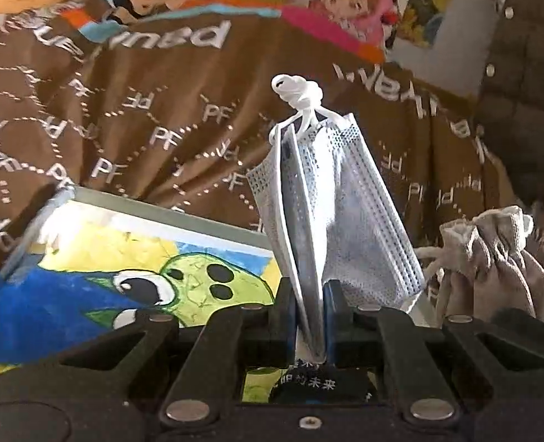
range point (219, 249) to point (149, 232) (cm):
6.7
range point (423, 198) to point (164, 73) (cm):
37.2
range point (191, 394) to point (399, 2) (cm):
108.4
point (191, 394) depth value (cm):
6.7
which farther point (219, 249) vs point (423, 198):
point (423, 198)
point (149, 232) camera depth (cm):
37.1
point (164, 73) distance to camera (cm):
50.7
